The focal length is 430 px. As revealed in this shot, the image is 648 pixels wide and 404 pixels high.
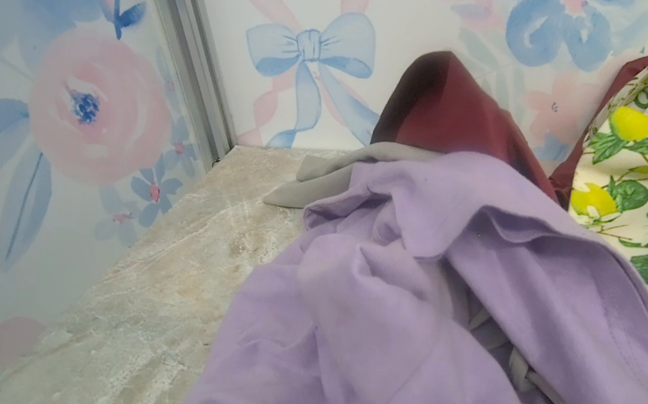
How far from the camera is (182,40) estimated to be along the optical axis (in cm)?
49.5

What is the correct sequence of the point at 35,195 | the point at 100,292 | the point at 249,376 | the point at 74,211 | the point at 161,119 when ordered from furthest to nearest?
the point at 161,119 > the point at 74,211 > the point at 35,195 > the point at 100,292 > the point at 249,376

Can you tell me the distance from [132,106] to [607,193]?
42.0cm

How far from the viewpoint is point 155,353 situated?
282 millimetres

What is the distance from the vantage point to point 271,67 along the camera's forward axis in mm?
511

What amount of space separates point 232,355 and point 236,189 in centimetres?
21.5

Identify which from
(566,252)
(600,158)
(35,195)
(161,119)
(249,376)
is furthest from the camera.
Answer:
(161,119)

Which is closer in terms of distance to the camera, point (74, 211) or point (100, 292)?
point (100, 292)

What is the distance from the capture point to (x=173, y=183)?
515mm

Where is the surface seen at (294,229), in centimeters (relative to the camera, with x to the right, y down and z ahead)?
(-2.1, 2.2, 37.1)

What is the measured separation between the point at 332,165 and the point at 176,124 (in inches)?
9.29

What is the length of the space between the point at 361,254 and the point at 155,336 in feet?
0.611

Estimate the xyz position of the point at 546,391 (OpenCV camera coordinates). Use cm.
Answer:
(10.0, 8.0, 17.4)

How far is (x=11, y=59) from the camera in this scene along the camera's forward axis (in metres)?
0.359

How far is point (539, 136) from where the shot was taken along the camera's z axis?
0.440 meters

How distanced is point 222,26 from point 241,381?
1.264 ft

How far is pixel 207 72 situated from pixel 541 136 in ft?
1.215

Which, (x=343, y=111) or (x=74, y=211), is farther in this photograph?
(x=343, y=111)

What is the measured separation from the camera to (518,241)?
0.161m

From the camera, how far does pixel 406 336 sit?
15.2 centimetres

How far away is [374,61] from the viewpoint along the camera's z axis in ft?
1.534

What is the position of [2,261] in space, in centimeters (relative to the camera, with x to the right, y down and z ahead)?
(-21.7, 4.1, 35.5)

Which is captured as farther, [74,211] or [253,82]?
[253,82]
